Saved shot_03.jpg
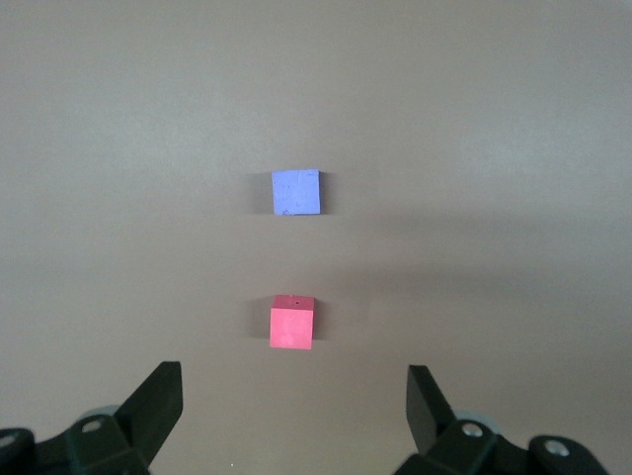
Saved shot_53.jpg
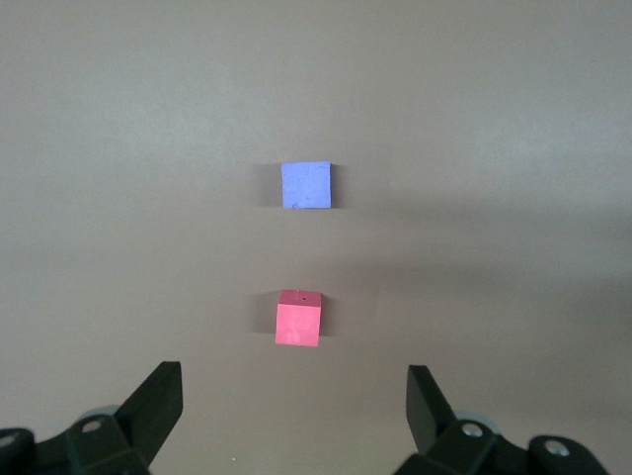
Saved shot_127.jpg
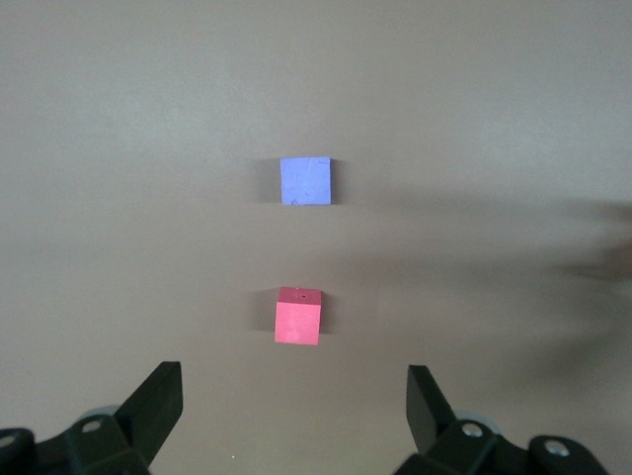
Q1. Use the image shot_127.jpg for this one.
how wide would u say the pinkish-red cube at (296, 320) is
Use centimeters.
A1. 6.0 cm

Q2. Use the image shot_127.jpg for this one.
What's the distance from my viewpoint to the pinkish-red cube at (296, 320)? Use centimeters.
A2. 52.0 cm

